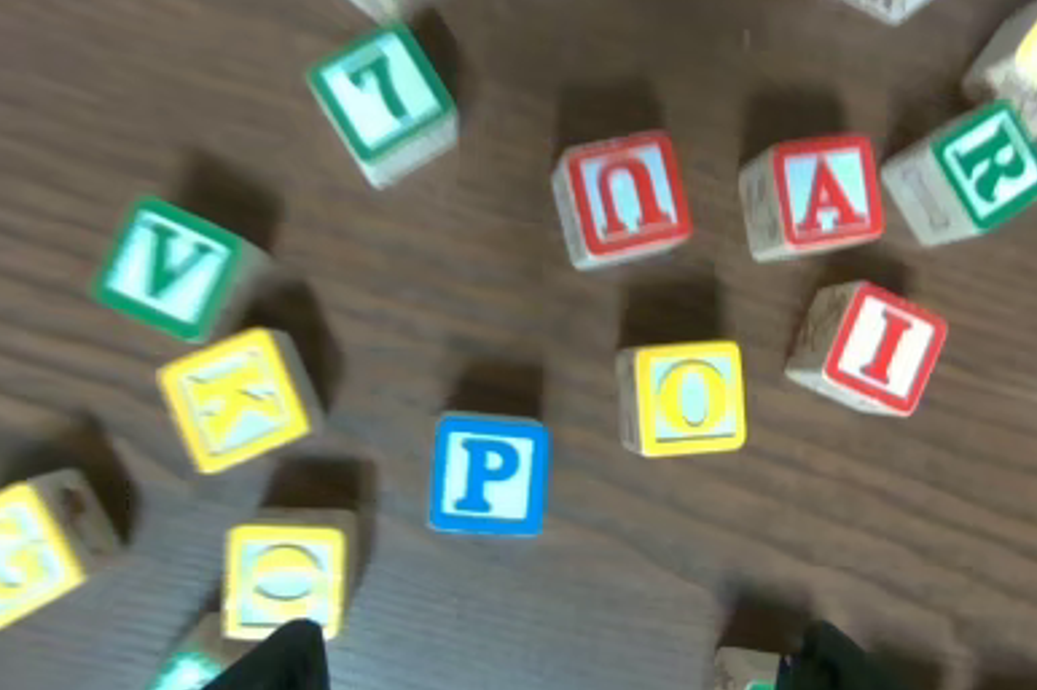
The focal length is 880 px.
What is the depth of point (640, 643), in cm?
26.8
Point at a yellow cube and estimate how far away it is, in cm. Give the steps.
Position in the image: (240, 398)
Opposite edges: (175, 425), (302, 373)
Span in the image = √((302 - 175)² + (425 - 373)²) = 137 px
Actual span ≈ 3.4 cm
Distance from the camera = focal length · actual span / span in the image = 880 · 3.4 / 137 = 21.8 cm
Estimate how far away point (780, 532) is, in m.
0.27
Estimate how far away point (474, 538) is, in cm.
26.2
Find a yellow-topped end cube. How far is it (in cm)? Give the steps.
Position in the image: (288, 554)
Opposite edges: (227, 577), (347, 577)
Span in the image = 347 - 227 = 120 px
Actual span ≈ 3.1 cm
Distance from the camera = focal length · actual span / span in the image = 880 · 3.1 / 120 = 22.7 cm
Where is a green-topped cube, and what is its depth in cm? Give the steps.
Position in the image: (377, 89)
Opposite edges: (338, 134), (437, 73)
Span in the image = √((437 - 338)² + (134 - 73)²) = 116 px
Actual span ≈ 3.1 cm
Distance from the camera = focal length · actual span / span in the image = 880 · 3.1 / 116 = 23.5 cm
